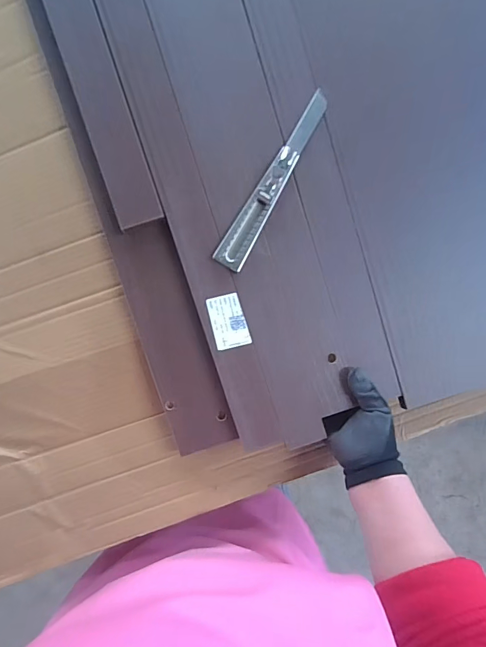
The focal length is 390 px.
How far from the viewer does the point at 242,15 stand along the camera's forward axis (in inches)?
18.43

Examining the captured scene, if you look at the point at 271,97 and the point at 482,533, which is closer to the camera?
the point at 271,97

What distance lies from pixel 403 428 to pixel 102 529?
1.333 feet

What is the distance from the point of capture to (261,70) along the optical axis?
0.465 meters

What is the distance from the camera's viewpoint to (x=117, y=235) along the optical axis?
449 millimetres

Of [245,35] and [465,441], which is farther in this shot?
[465,441]

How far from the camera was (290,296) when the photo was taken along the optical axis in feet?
1.496

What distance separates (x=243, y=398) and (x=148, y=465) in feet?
0.509

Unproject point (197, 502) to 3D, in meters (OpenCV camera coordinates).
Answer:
(-0.057, 0.225, 0.460)

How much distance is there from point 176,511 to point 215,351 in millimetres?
208

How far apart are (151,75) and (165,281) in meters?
0.217

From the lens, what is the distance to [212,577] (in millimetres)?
240

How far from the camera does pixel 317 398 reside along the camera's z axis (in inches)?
17.57

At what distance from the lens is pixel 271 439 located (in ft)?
1.435

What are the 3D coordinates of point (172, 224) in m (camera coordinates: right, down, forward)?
(-0.078, -0.105, 0.446)

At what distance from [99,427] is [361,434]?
321 millimetres

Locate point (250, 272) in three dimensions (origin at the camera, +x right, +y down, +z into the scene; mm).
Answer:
(8, -54, 450)

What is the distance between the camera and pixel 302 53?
1.539 ft

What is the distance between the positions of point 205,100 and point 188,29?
7.5cm

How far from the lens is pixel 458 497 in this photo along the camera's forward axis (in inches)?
47.95
